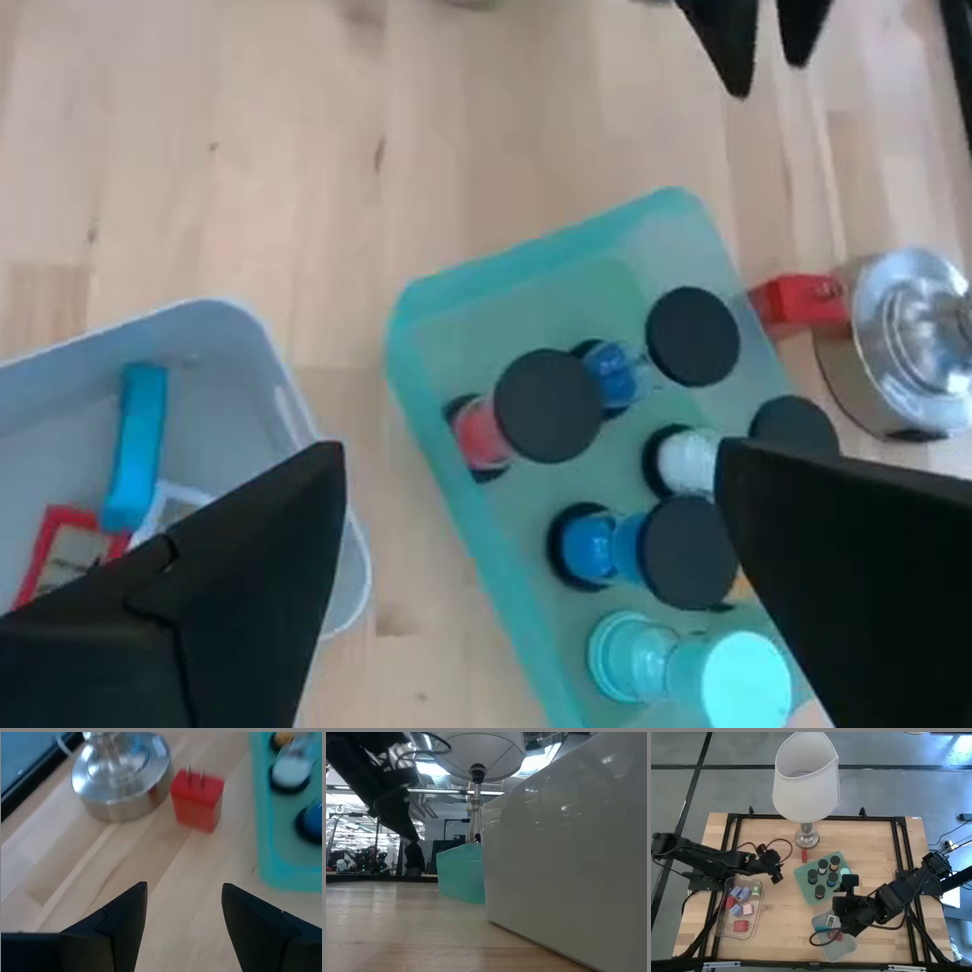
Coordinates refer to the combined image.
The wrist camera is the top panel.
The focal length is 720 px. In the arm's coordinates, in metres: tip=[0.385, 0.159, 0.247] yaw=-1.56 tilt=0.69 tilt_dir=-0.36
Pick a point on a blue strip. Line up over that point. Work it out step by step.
Blue strip: pixel (136, 443)
Going straight down, the gripper lands at: (337, 530)
Offset right in the image: about -0.089 m
Offset up in the image: about 0.031 m
Image right, in the arm's axes = (cos(yaw), sin(yaw)) = (cos(-1.56), sin(-1.56)) = (0.011, -1.000)
Image up, in the arm's axes = (-sin(yaw), cos(yaw)) = (1.000, 0.011)
Move = offset right * image right + offset up * image up = -0.089 * (0.011, -1.000) + 0.031 * (1.000, 0.011) = (0.030, 0.089) m
Target = tip + move = (0.385, 0.159) + (0.030, 0.089) = (0.415, 0.248) m
Length of the move = sqrt(0.030^2 + 0.089^2) = 0.094 m
Lined up already (within 0.02 m)? 0.094 >= 0.02, so no
